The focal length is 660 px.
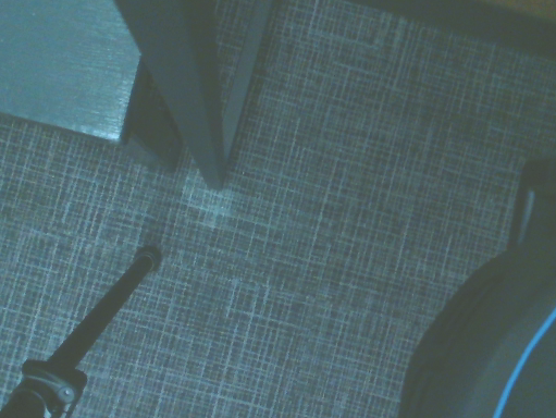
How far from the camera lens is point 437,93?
67.7 cm

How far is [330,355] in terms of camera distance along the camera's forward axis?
2.203ft

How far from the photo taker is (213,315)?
659 mm

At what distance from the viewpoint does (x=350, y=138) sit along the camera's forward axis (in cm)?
67.3

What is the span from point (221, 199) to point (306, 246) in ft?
0.322

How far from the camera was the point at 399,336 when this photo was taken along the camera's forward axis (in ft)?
2.222

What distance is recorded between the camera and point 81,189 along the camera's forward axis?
643 millimetres

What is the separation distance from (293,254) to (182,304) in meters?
0.121

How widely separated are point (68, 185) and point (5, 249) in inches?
3.36

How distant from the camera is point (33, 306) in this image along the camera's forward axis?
2.104ft

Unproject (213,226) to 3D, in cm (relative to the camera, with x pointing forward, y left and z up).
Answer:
(65.8, 6.4, -1.8)

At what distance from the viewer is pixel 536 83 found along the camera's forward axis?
680 millimetres

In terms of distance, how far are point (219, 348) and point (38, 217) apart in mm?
219

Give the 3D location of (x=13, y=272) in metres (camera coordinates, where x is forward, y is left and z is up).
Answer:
(0.640, 0.255, -0.062)

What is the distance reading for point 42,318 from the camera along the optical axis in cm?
64.2

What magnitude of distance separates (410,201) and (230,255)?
192mm

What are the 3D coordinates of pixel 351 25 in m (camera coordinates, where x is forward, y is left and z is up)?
(0.667, -0.075, 0.186)

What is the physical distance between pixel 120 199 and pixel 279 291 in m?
0.182
